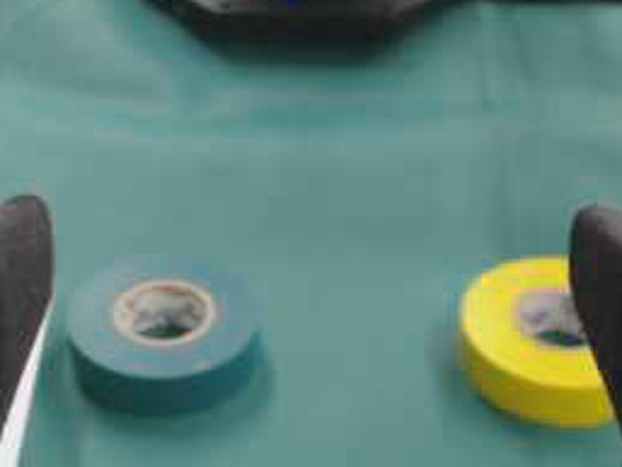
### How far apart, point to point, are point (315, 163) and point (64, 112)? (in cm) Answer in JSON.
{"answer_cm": 12.0}

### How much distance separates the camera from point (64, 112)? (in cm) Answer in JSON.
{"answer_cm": 70.3}

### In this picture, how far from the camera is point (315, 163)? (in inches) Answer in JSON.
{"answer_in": 26.6}

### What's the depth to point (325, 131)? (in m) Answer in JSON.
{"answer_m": 0.696}

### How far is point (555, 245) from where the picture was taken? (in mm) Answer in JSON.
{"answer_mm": 639}

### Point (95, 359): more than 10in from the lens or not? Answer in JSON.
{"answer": true}

